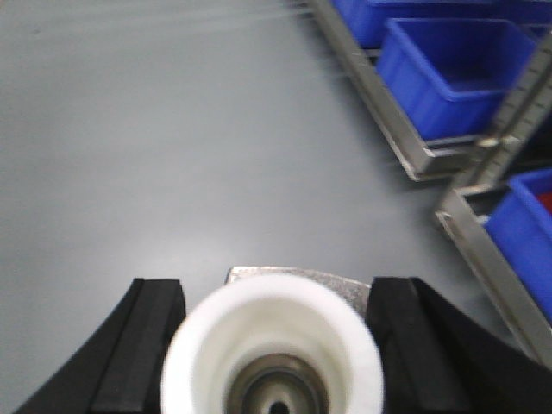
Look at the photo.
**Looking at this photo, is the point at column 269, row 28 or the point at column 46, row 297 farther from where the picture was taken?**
The point at column 269, row 28

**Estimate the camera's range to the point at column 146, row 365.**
9 centimetres

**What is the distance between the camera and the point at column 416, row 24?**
164 centimetres

